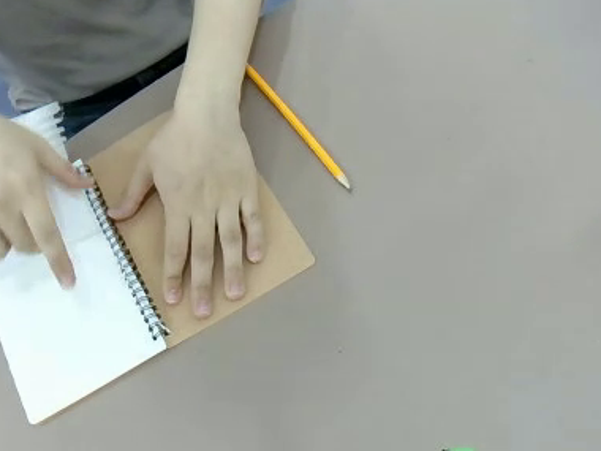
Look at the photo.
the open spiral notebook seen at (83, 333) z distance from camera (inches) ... 18
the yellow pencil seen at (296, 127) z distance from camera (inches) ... 20
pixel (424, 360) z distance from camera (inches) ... 16
